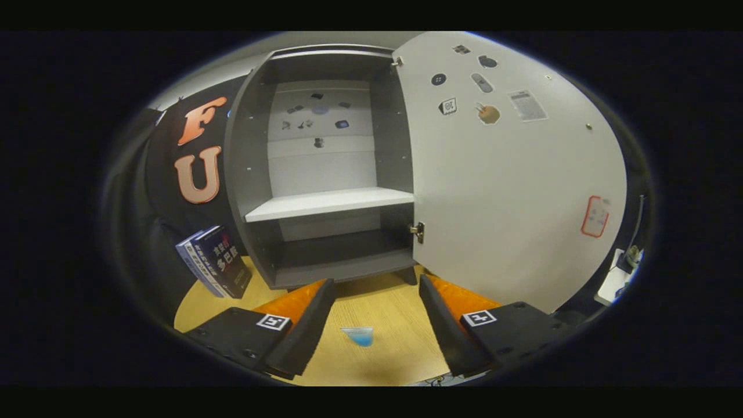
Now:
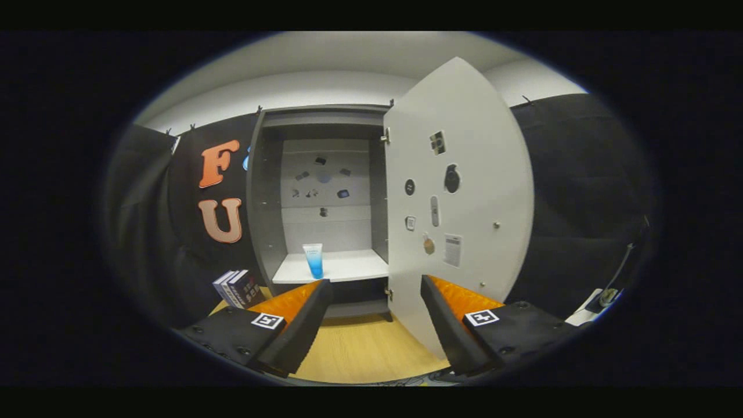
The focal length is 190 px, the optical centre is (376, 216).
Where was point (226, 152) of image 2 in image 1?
[211, 108]
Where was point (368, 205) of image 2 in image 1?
[371, 136]
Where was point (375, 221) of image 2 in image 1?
[381, 151]
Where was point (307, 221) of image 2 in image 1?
[299, 153]
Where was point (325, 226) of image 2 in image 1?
[320, 158]
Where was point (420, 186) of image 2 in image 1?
[453, 74]
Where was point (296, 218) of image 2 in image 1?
[285, 151]
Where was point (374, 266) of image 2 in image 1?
[387, 196]
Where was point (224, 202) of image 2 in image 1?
[202, 153]
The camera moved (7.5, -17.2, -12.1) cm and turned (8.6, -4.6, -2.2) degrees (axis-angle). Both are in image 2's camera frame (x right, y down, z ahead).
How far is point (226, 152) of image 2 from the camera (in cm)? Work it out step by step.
In image 1: (211, 108)
Lens distortion: too large to triangulate
Depth by eye: about 76.4 cm
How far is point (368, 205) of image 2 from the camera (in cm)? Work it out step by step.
In image 1: (371, 136)
Lens distortion: too large to triangulate
Depth by eye: about 79.1 cm
